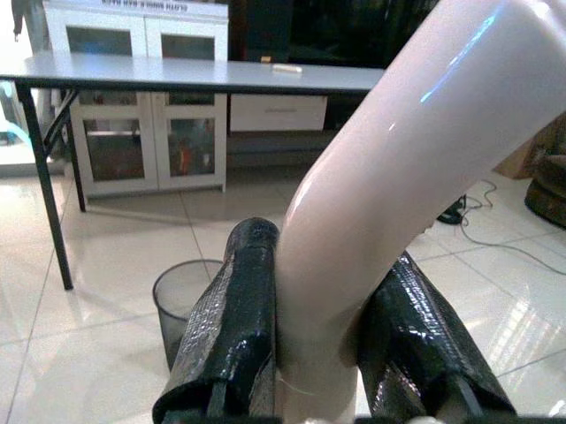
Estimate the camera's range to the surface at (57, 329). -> About 941 millimetres
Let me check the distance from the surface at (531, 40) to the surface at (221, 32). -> About 1543 millimetres
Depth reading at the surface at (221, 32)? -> About 1431 millimetres
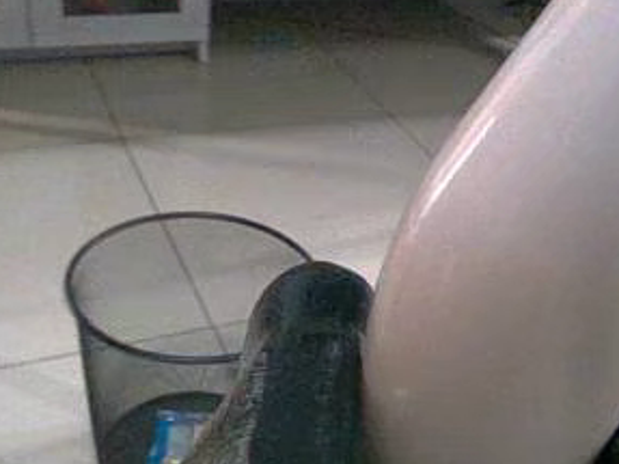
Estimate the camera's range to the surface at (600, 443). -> About 60 millimetres
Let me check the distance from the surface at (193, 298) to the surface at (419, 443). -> About 820 millimetres
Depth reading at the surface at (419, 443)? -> About 65 millimetres
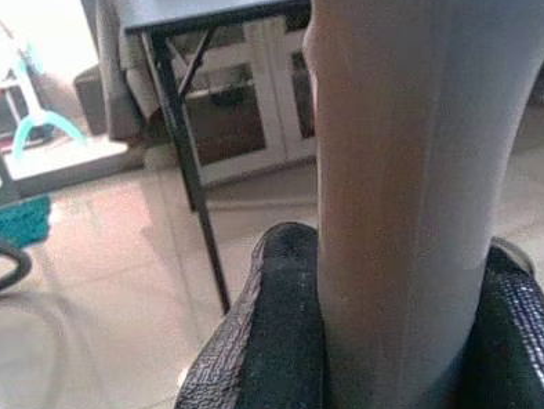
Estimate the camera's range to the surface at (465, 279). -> About 59 millimetres
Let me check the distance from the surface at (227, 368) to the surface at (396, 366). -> About 19 millimetres
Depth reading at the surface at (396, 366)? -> About 64 millimetres
